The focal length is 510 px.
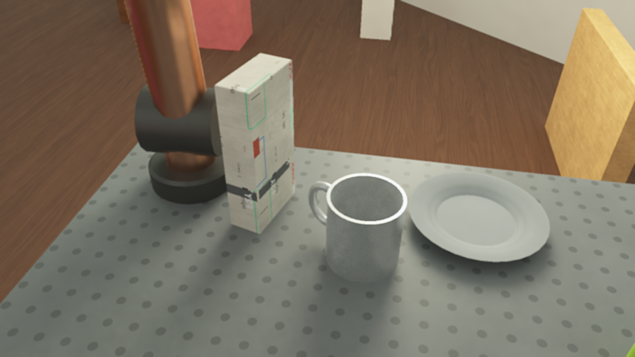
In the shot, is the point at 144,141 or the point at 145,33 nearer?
the point at 145,33

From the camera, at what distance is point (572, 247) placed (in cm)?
58.4

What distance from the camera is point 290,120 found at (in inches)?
23.16

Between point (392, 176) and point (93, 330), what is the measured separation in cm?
39.9

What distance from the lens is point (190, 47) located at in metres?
0.54

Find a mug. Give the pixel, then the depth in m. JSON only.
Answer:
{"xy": [357, 239], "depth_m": 0.504}

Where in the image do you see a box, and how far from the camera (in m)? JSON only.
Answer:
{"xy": [257, 139], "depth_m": 0.528}

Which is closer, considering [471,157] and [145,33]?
[145,33]

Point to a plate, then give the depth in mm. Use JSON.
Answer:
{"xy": [479, 216], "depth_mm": 619}

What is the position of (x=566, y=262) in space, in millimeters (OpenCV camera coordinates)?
(273, 92, 565)

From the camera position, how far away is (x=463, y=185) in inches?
25.91

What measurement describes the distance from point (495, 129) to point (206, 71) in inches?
60.54

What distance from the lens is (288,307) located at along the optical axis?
1.682 ft

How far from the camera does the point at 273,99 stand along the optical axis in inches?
21.13

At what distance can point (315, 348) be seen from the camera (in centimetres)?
47.5

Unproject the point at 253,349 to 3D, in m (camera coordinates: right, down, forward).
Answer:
(-0.059, 0.157, 0.473)

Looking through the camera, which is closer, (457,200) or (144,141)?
(144,141)

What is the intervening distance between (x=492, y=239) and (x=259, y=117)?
0.977 ft

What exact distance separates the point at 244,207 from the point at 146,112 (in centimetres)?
15.6

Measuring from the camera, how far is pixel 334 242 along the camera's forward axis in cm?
52.7
